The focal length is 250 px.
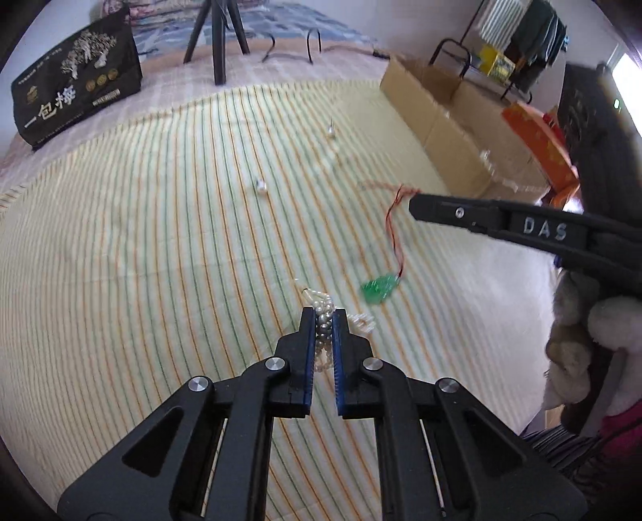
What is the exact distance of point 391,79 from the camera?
28.0cm

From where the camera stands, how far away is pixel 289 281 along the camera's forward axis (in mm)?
163

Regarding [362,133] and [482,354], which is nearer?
[482,354]

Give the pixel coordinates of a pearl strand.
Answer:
(324,321)

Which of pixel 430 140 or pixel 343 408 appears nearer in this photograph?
pixel 343 408

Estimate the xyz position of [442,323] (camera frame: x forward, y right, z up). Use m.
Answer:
(0.174, 0.095, -0.056)

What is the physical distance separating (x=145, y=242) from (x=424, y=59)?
2.392 metres

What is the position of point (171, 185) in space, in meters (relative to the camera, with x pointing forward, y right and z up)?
(0.174, -0.126, 0.056)

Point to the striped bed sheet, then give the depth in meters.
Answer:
(161, 261), 0.147 meters

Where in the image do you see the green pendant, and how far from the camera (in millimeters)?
(380,289), 175 millimeters

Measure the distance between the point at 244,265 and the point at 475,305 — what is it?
195 mm

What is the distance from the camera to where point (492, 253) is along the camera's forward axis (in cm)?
21.8

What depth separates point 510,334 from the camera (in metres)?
0.183

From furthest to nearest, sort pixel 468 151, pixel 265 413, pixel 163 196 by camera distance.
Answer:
pixel 468 151, pixel 163 196, pixel 265 413

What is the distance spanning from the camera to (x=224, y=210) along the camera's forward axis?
174mm

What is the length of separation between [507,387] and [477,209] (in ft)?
0.628

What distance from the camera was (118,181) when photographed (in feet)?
0.535

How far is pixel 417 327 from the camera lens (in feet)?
0.552

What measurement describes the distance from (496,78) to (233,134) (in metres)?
2.381

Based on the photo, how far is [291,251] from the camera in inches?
6.77
